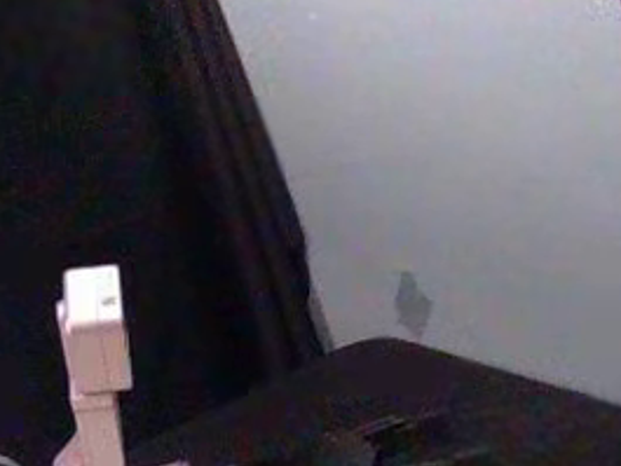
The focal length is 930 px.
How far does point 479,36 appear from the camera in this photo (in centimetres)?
73.4

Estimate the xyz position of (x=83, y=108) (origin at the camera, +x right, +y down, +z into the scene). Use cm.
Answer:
(-24.2, -13.0, 100.0)

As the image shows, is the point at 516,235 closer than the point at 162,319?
Yes

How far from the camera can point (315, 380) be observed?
953 mm

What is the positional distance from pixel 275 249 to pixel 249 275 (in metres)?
0.043

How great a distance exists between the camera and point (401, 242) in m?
0.929

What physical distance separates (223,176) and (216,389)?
25.4 cm

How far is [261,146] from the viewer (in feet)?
3.539

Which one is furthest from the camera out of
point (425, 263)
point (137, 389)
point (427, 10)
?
point (137, 389)

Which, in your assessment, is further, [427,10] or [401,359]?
[401,359]

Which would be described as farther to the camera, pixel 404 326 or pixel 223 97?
pixel 223 97

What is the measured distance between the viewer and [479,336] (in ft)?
2.863

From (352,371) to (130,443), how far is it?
28.7 centimetres

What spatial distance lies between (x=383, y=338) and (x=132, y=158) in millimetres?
340

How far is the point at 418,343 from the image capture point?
38.21 inches

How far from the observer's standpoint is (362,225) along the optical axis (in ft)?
3.212

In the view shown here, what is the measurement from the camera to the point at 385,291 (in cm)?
99.2

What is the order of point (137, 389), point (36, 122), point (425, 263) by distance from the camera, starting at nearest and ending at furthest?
point (425, 263) < point (36, 122) < point (137, 389)

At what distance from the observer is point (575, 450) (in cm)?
67.9

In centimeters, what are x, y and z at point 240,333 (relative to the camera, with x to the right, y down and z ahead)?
(-8.5, 12.3, 111.1)

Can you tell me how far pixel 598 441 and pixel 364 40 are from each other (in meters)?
0.407

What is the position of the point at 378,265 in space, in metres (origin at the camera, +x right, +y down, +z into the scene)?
(0.071, 0.037, 0.981)
